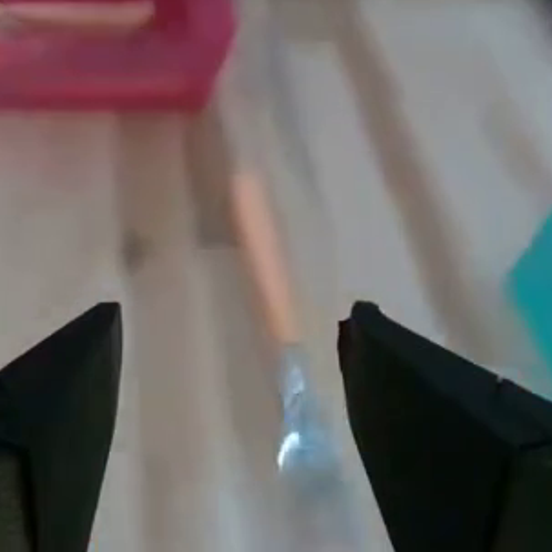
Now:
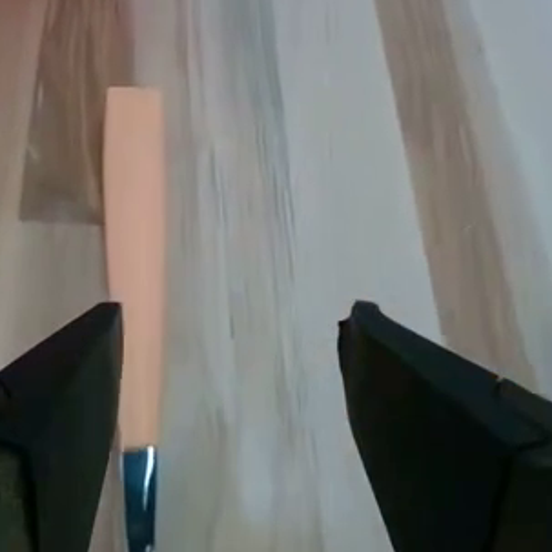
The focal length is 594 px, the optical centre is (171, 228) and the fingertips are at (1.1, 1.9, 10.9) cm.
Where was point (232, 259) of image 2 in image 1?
[310, 259]
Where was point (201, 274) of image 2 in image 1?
[296, 268]
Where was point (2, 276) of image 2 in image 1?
[196, 278]
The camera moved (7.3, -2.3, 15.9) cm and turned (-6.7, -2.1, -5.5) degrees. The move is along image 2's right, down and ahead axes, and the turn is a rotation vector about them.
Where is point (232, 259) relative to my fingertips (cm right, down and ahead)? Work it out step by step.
Same point in image 1: (310, 259)
Lens distortion: small
Corrected for the turn = (310, 259) rotated by (6.7, 2.1, 5.5) degrees = (333, 204)
Parallax in x = 333 - 232 = 101 px
Pixels from centre = 333 - 171 = 162 px
Depth = (focal length × move right - pixels from centre × move ahead) / parallax = (594 × 7.3 - 162 × 15.9) / 101 = (4336.2 - 2575.8) / 101 = 1760.4 / 101 = 17.4 cm
Right of the camera = (x - centre x) × depth / focal length = (232 - 171) × 17.4 / 594 = 1.8 cm
Down from the camera = (y - centre y) × depth / focal length = (259 - 228) × 17.4 / 594 = 0.9 cm
Offset = (right, down, depth) - fingertips = (1.8, 0.9, 17.4) - (1.1, 1.9, 10.9) = (0.7, -1.0, 6.5) cm
Between the fingers? no
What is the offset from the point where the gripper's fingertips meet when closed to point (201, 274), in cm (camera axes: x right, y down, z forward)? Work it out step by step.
Same point in image 1: (296, 268)
Lens distortion: small
Corrected for the turn = (296, 268) rotated by (6.7, 2.1, 5.5) degrees = (317, 212)
Parallax in x = 317 - 201 = 116 px
Pixels from centre = 317 - 171 = 146 px
Depth = (focal length × move right - pixels from centre × move ahead) / parallax = (594 × 7.3 - 146 × 15.9) / 116 = (4336.2 - 2321.4) / 116 = 2014.8 / 116 = 17.4 cm
Right of the camera = (x - centre x) × depth / focal length = (201 - 171) × 17.4 / 594 = 0.9 cm
Down from the camera = (y - centre y) × depth / focal length = (274 - 228) × 17.4 / 594 = 1.3 cm
Offset = (right, down, depth) - fingertips = (0.9, 1.3, 17.4) - (1.1, 1.9, 10.9) = (-0.2, -0.6, 6.5) cm
Between the fingers? no
